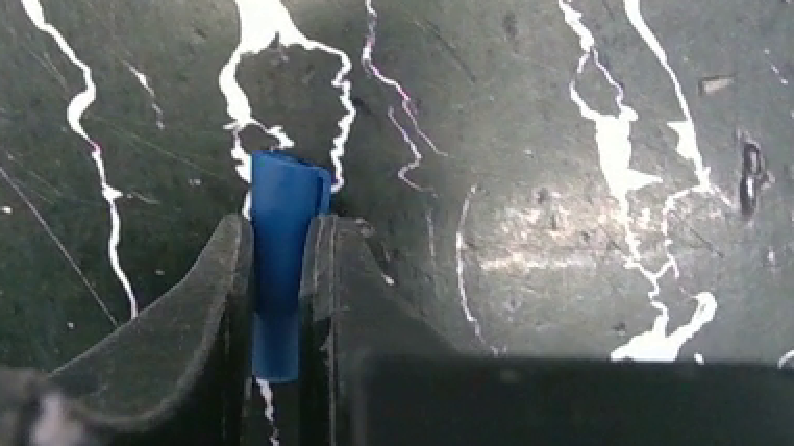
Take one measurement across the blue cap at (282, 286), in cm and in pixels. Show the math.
Physical size ≈ 4.0 cm
Edge pixels: (275, 383), (292, 156)
Apparent size = √((292 - 275)² + (383 - 156)²) = 228 px
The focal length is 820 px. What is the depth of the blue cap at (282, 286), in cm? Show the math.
Depth = focal length × physical size / apparent size = 820 × 4.0 / 228 = 14.4 cm
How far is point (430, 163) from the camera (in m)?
0.151
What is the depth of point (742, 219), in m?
0.150
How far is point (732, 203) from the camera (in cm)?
15.0
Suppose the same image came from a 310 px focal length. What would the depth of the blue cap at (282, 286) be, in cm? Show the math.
Depth = focal length × physical size / apparent size = 310 × 4.0 / 228 = 5.4 cm
